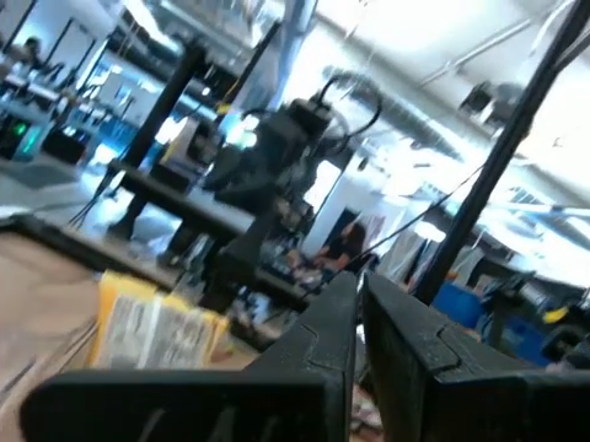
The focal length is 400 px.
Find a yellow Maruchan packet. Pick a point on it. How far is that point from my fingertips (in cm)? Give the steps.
Where the fingertips would meet: pixel (359, 294), depth ~ 11.0 cm
Yellow Maruchan packet: pixel (160, 333), depth ~ 36.9 cm
Forward = object depth - fingertip depth = 36.9 - 11.0 = 25.9 cm
Right of the fingertips ~ -16.2 cm
Down from the fingertips ~ 8.2 cm
Total distance = sqrt(forward**2 + right**2 + down**2) = sqrt(25.9**2 + (-16.2)**2 + 8.2**2) = 31.6 cm
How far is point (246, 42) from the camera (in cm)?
448.0
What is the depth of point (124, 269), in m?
0.764
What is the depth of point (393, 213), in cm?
507.7
